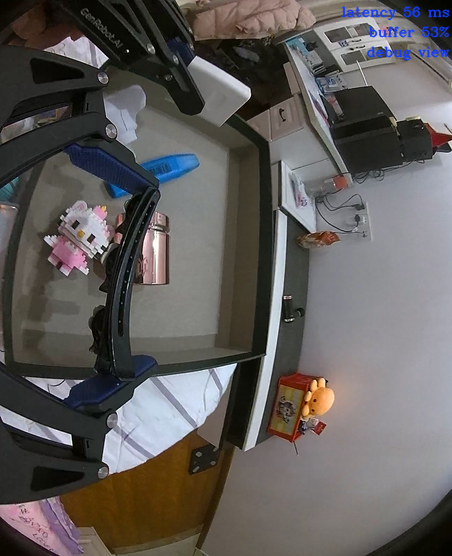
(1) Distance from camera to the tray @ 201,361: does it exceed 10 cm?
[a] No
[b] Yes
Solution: [b] Yes
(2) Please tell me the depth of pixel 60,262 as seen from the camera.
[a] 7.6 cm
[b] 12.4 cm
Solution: [b] 12.4 cm
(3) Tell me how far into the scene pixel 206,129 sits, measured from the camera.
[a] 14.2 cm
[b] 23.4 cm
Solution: [b] 23.4 cm
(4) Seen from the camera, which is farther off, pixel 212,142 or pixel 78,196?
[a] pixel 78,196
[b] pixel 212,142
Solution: [b] pixel 212,142
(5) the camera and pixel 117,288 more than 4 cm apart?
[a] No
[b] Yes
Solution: [b] Yes
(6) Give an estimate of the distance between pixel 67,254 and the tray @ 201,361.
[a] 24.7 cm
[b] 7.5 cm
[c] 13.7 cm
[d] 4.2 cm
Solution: [c] 13.7 cm
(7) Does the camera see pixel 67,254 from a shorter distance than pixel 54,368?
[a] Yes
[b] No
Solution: [b] No
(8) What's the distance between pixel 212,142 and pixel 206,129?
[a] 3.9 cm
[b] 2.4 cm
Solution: [b] 2.4 cm
